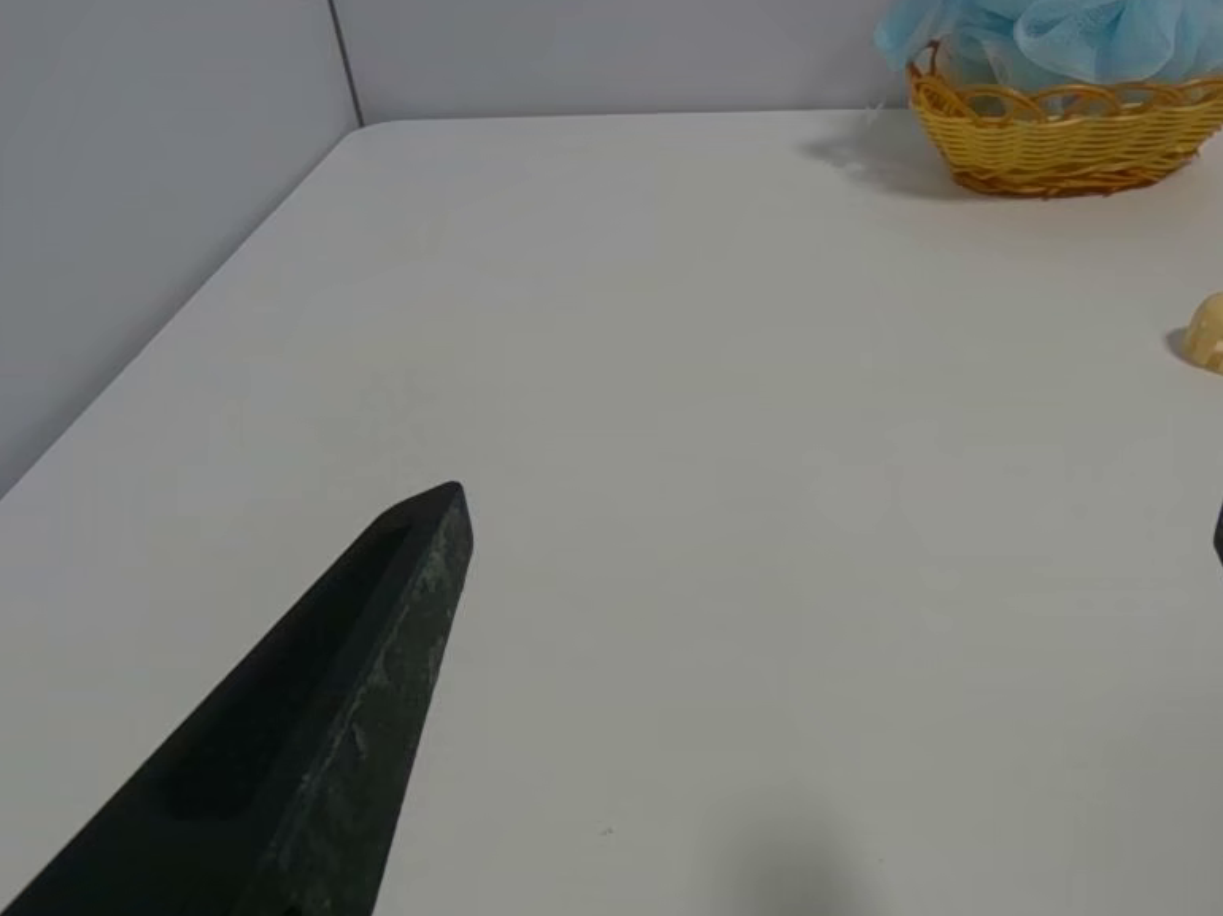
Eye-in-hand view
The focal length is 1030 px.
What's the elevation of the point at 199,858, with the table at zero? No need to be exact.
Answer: It's 5 inches up.
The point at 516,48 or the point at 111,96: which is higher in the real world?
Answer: It's the point at 111,96.
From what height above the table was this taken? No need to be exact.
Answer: It's 7 inches up.
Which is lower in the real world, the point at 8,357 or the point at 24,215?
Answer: It's the point at 8,357.
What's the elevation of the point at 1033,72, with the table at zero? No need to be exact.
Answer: It's 2 inches up.
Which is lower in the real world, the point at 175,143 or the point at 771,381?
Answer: It's the point at 771,381.
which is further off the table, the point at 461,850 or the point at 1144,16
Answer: The point at 1144,16 is higher.
